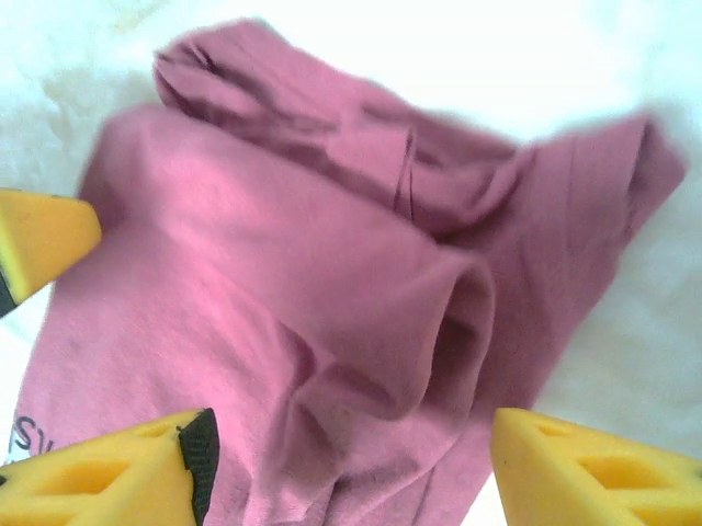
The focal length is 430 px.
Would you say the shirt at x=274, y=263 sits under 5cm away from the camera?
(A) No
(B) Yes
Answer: (A) No
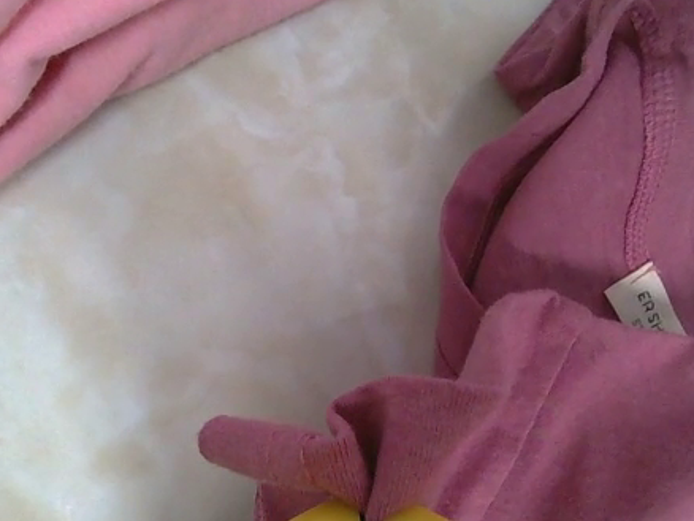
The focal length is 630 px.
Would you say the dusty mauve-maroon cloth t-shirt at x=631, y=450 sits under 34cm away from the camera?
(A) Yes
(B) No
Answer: (A) Yes
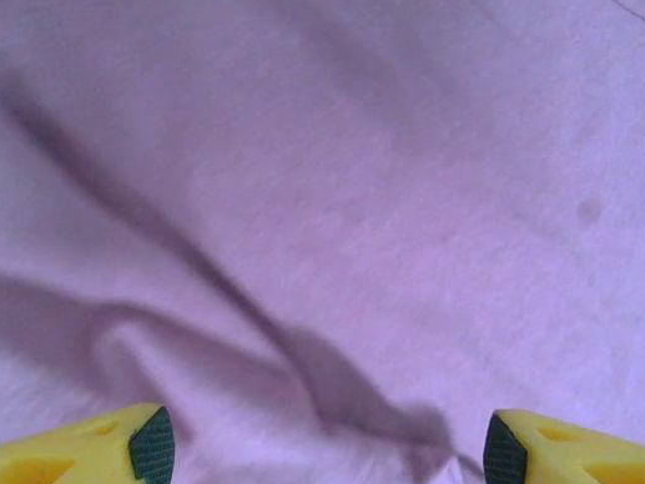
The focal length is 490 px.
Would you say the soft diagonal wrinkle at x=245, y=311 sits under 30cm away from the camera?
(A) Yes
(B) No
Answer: (A) Yes
